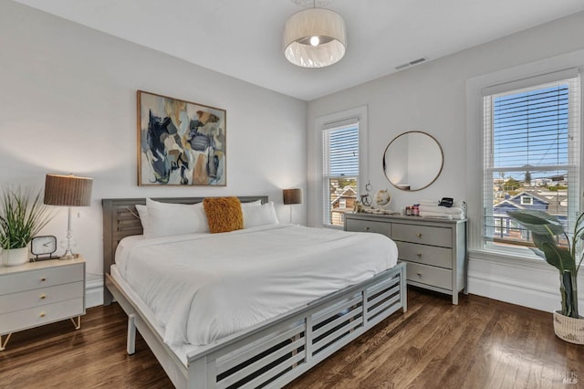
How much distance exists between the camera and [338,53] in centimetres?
231

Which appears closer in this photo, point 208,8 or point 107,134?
point 208,8

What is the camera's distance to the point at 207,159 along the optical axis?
3.54 meters

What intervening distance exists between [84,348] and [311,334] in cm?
168

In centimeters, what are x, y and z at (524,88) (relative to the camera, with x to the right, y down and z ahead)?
(226, -104, 270)

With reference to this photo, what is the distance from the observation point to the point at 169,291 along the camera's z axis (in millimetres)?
1553

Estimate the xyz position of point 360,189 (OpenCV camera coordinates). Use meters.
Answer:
(1.03, -0.07, 4.12)

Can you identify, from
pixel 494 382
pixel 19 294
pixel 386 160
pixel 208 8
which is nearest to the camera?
pixel 494 382

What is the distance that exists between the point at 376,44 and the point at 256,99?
6.08ft

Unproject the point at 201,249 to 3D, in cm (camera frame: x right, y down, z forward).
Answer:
(-70, 42, 212)

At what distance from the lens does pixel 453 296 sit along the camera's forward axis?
2.82m

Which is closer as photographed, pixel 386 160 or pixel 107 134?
pixel 107 134

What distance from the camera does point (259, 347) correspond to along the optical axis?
1501 mm

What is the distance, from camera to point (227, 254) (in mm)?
1962

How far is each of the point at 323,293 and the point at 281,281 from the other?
38cm

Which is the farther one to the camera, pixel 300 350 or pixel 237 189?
pixel 237 189

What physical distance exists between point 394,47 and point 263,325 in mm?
3034

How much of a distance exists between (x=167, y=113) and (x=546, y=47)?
12.7ft

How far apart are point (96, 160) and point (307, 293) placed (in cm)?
249

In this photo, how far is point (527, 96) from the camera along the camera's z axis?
2.71 m

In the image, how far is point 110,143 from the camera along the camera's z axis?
284cm

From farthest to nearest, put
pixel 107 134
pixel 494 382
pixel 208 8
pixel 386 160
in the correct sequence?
pixel 386 160, pixel 107 134, pixel 208 8, pixel 494 382

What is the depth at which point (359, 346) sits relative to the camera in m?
2.05
